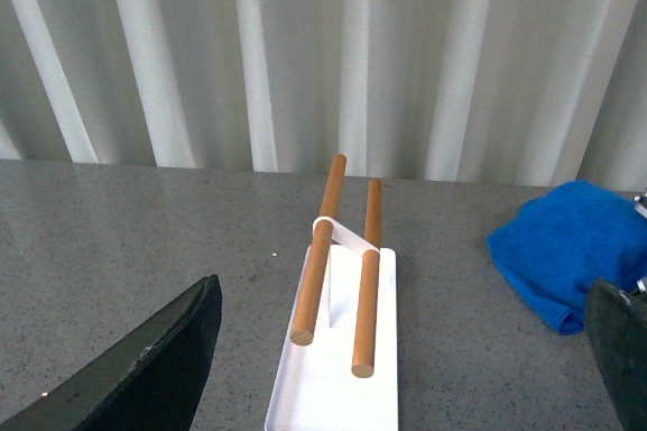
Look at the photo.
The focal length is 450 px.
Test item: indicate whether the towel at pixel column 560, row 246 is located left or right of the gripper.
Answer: right
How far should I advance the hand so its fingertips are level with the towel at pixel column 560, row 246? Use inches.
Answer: 12.8 inches
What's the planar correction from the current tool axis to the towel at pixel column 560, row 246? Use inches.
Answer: right: 8.5 inches, down: 8.7 inches
